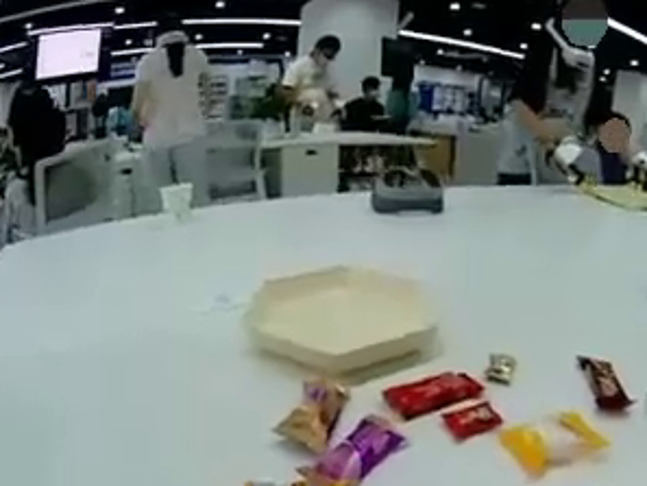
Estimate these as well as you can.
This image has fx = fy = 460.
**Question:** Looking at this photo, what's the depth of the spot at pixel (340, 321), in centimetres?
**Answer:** 44.4

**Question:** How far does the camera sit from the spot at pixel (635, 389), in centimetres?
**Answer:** 31.1

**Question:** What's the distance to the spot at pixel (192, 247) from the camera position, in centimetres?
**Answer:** 66.8

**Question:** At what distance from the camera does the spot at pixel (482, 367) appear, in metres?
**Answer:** 0.365

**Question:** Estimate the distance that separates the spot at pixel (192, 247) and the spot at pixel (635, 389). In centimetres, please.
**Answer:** 59.1

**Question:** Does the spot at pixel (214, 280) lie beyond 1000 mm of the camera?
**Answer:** no

